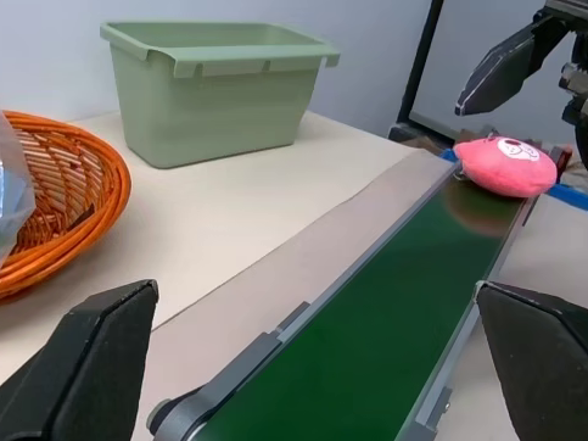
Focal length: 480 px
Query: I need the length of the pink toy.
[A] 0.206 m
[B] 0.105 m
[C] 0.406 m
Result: B
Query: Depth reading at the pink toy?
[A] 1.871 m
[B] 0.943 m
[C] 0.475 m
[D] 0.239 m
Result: C
